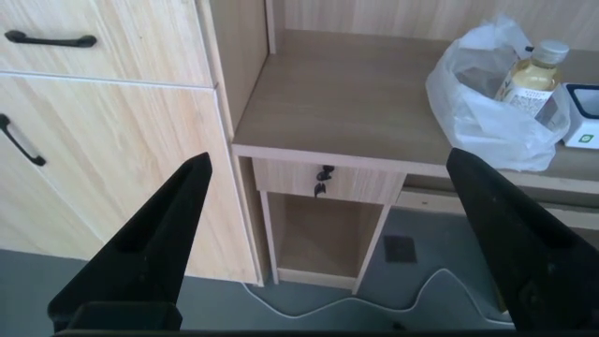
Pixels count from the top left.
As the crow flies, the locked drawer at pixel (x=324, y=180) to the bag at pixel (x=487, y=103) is 273 mm.
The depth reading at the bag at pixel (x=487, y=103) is 433 mm.
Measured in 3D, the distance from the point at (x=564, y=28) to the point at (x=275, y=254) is 893 mm.
